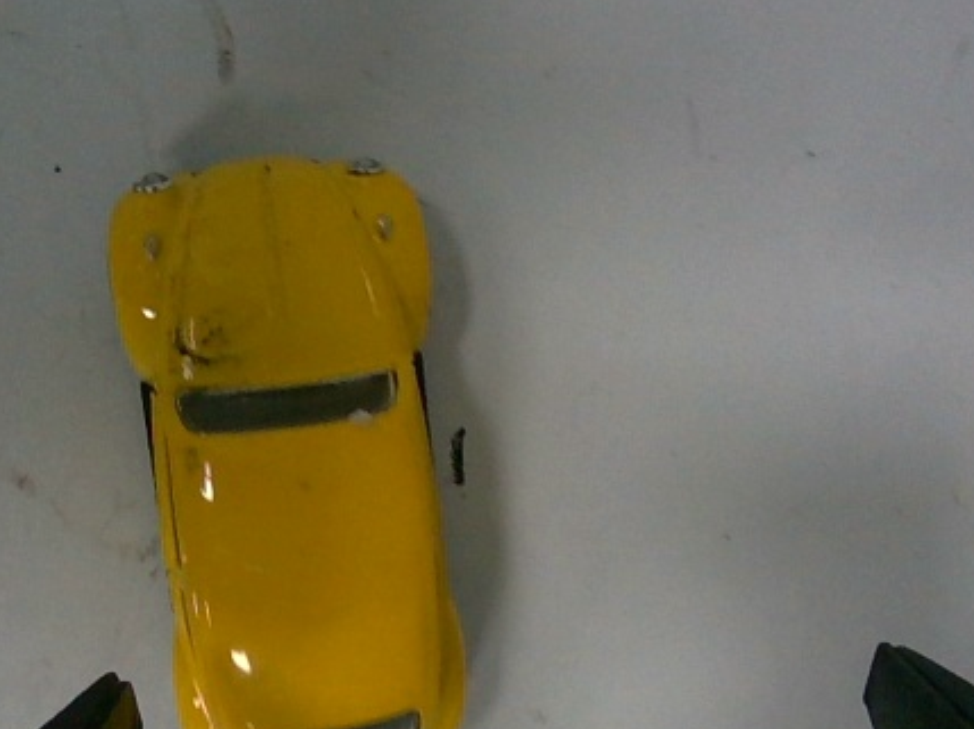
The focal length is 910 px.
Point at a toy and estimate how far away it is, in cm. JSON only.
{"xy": [289, 480], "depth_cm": 12.0}
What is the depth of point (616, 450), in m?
0.169
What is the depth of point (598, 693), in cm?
17.2
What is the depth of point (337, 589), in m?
0.122
